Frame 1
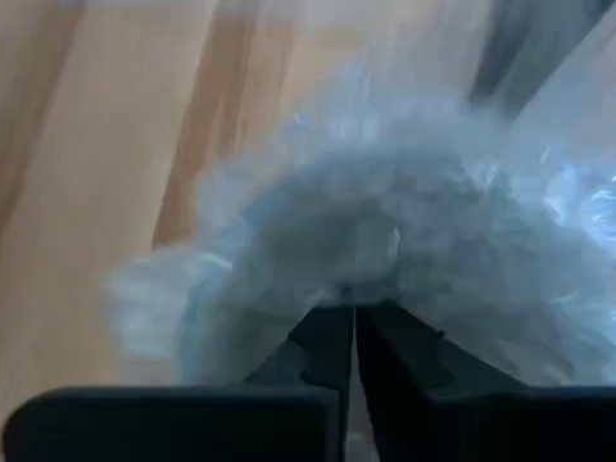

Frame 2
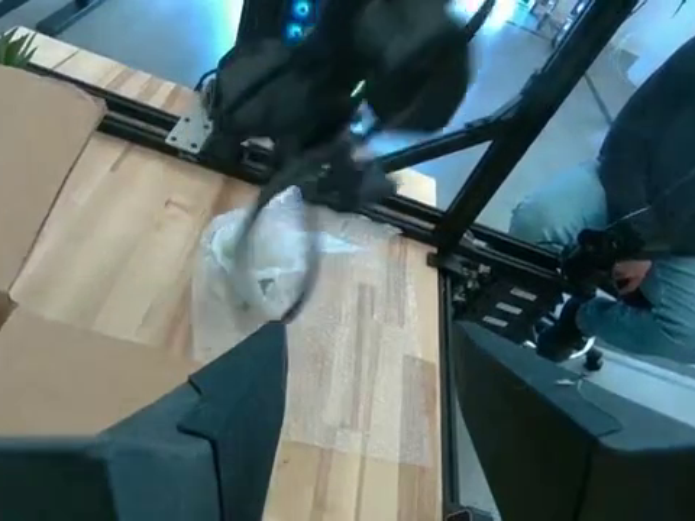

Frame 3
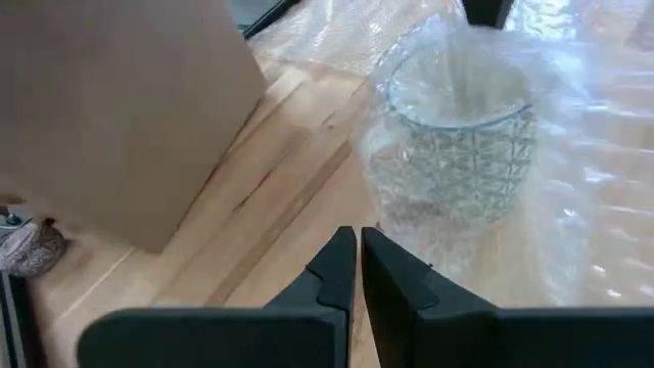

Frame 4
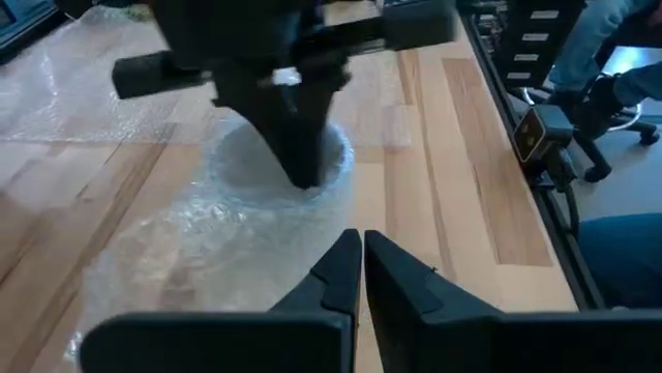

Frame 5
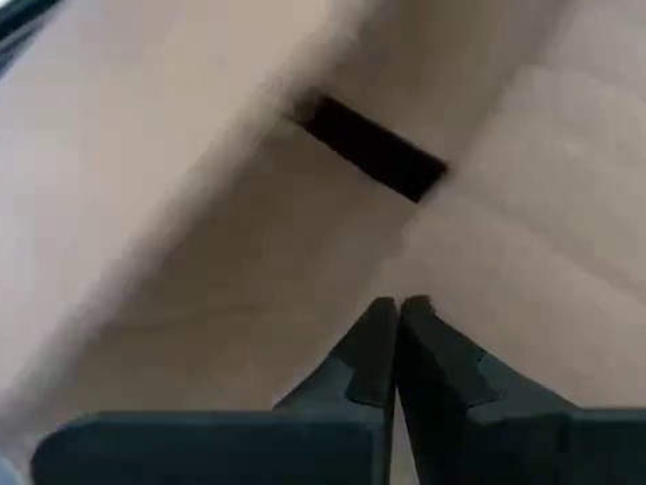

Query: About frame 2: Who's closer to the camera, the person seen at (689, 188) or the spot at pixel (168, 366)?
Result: The spot at pixel (168, 366).
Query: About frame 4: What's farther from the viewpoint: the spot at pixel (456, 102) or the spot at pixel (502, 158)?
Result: I'd go with the spot at pixel (456, 102).
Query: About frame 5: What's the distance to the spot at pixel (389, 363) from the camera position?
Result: The camera is 0.070 meters from the spot at pixel (389, 363).
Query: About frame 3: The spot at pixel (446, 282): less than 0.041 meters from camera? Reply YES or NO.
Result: NO.
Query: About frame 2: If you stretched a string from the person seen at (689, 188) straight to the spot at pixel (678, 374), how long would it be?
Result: About 1.348 meters, straight-line.
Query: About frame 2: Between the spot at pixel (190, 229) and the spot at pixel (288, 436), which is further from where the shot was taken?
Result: The spot at pixel (190, 229) is further away.
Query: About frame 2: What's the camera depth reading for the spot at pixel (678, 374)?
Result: Looks like 2.061 meters.
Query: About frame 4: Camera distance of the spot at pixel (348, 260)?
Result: About 0.080 meters from the camera.
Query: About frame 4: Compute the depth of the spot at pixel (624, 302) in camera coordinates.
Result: Depth: 0.497 meters.
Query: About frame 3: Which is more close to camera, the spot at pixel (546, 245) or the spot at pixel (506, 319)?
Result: The spot at pixel (506, 319) is closer to the camera.
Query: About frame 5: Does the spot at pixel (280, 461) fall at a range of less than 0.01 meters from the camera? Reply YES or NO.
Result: NO.
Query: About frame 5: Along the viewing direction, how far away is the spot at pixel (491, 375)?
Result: It's roughly 0.065 meters from the lens.
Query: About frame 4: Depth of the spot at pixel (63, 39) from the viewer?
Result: 0.569 meters or so.
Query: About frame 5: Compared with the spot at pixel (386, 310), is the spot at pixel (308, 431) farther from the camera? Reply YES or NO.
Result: NO.
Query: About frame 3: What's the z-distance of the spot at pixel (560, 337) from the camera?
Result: Looks like 0.035 meters.
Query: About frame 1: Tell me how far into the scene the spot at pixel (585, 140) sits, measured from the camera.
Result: Maybe 0.200 meters.
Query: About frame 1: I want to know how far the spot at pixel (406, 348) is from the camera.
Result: I'd say 0.069 meters.
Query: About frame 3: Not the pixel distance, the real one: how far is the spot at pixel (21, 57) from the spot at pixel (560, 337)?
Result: About 0.315 meters apart.
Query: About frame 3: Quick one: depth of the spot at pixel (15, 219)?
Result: Estimated at 0.426 meters.
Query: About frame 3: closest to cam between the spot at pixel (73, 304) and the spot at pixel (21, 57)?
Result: It looks like the spot at pixel (21, 57) is nearer.
